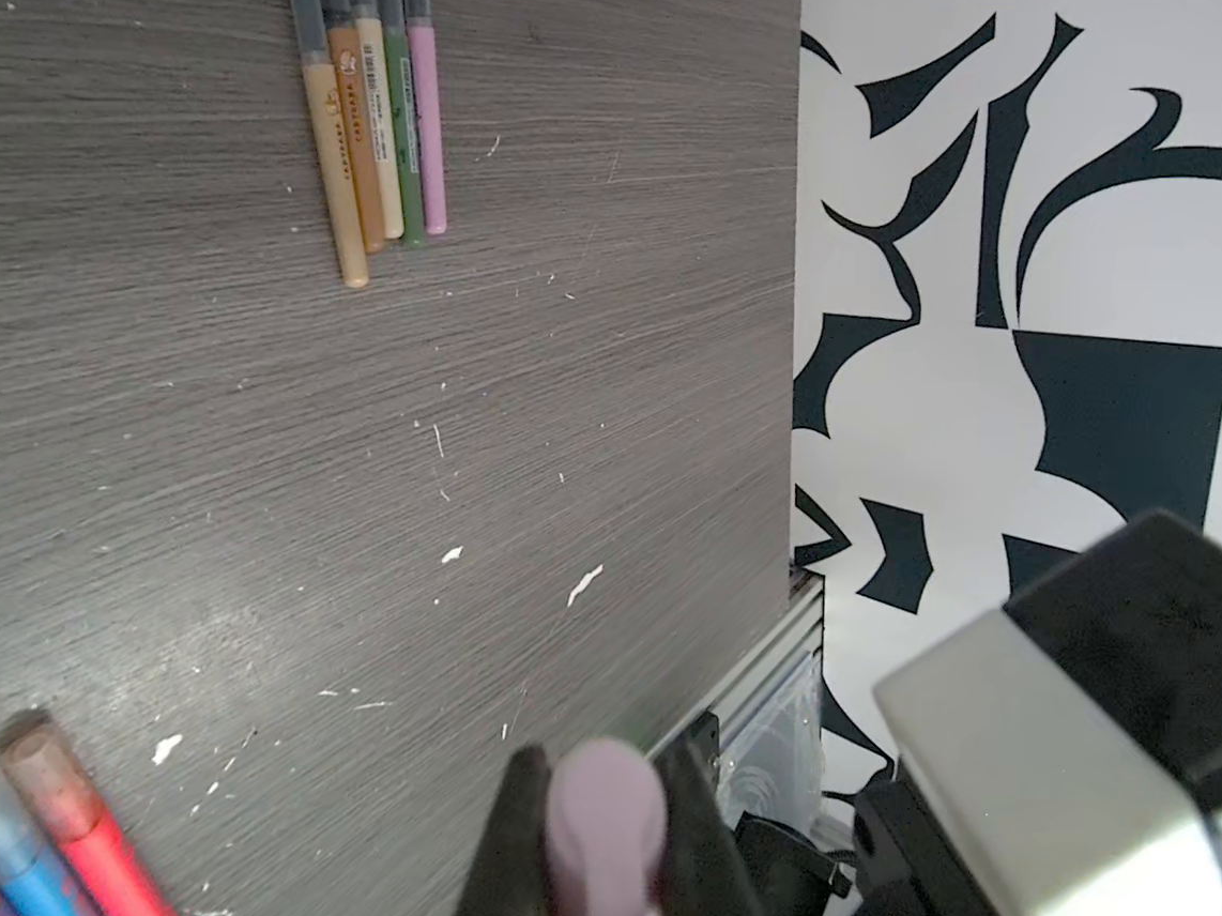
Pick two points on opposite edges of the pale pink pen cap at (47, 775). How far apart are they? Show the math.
Actual size: about 3.9 cm
Opposite edges: (22, 735), (85, 834)
Apparent size = sqrt((85 - 22)^2 + (834 - 735)^2) = 117 px
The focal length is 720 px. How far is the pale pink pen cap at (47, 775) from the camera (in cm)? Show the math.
Depth = focal length * actual size / apparent size = 720 * 3.9 / 117 = 24.0 cm
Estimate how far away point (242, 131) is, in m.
0.263
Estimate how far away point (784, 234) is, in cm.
59.3
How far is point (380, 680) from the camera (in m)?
0.340
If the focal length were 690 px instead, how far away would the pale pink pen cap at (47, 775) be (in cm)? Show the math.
Depth = focal length * actual size / apparent size = 690 * 3.9 / 117 = 23.0 cm
